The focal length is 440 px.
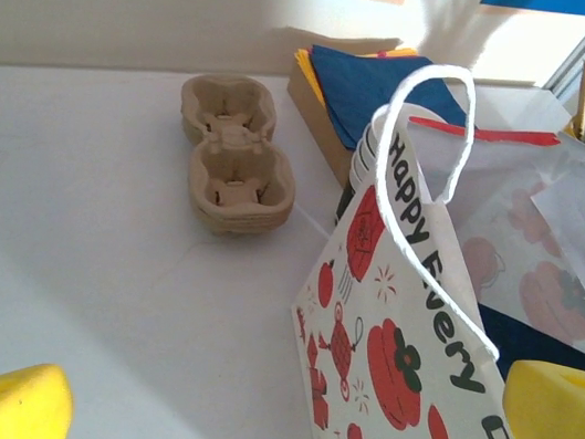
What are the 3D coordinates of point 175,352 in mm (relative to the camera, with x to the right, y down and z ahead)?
(-107, 121, 390)

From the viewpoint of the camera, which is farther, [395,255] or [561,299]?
[561,299]

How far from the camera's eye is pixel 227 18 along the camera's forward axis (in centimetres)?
60.5

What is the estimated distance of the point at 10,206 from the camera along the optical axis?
1.430 ft

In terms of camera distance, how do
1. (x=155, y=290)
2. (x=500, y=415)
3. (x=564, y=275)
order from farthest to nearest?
1. (x=155, y=290)
2. (x=564, y=275)
3. (x=500, y=415)

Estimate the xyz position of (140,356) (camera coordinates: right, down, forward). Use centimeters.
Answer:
(-13.5, 12.2, 38.0)

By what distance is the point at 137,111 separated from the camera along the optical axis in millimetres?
558

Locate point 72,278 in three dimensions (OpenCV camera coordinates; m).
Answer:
(-0.211, 0.056, 0.408)

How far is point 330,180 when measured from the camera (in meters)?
0.56

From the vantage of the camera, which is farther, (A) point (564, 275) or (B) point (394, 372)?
(A) point (564, 275)

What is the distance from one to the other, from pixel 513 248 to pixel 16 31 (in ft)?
2.04

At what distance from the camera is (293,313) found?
428 millimetres

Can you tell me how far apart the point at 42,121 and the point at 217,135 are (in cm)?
22.3

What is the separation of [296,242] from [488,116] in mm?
464

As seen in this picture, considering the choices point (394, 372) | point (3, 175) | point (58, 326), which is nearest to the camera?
point (394, 372)

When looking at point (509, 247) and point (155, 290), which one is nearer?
point (509, 247)

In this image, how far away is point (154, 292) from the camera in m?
0.42

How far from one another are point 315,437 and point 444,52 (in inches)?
25.66

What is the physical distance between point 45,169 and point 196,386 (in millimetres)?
293

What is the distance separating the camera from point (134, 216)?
1.525 feet

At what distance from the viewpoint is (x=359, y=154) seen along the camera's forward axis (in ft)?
1.36

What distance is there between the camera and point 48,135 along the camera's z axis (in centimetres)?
50.1

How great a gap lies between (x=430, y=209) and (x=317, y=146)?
0.40m
